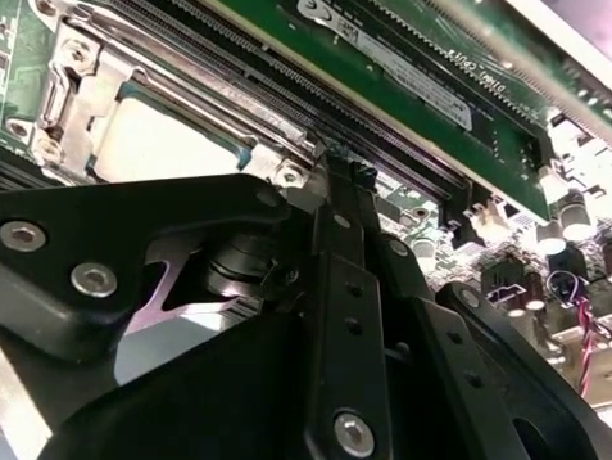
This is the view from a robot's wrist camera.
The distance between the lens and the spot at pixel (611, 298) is 17.0 cm.
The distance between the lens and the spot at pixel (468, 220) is 14.8 cm.
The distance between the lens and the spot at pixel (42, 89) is 15.6 cm.
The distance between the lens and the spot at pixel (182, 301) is 10.4 cm.
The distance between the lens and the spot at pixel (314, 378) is 6.8 cm.
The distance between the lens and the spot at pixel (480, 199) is 14.2 cm.
